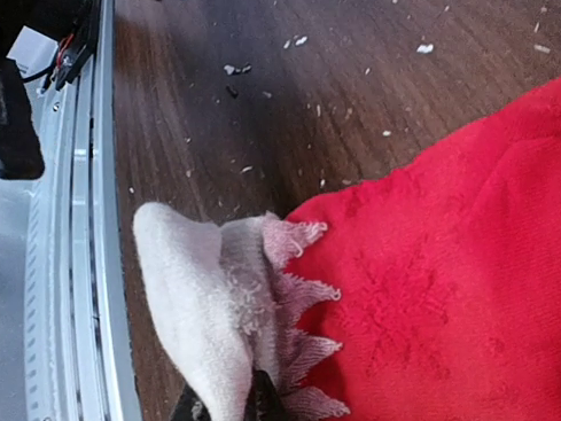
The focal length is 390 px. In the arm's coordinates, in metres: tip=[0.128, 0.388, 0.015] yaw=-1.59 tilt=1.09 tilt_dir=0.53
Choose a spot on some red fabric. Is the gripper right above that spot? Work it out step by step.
Red fabric: at (454, 256)
Going straight down, the gripper lands at: (258, 386)
Offset right in the picture ≈ 0.060 m
Offset up in the picture ≈ 0.023 m
Picture right, in the arm's axes = (cos(yaw), sin(yaw)) = (cos(-1.59), sin(-1.59)) = (-0.019, -1.000)
Picture up, in the arm's axes = (-sin(yaw), cos(yaw)) = (1.000, -0.019)
Move = offset right · picture right + offset up · picture up = 0.060 · (-0.019, -1.000) + 0.023 · (1.000, -0.019) = (0.022, -0.060) m
Goal = tip + move = (0.128, 0.388) + (0.022, -0.060) = (0.150, 0.328) m
Distance to move = √(0.022² + (-0.060)²) = 0.064 m
Lined up (within 0.02 m)? 0.064 ≥ 0.02, so no
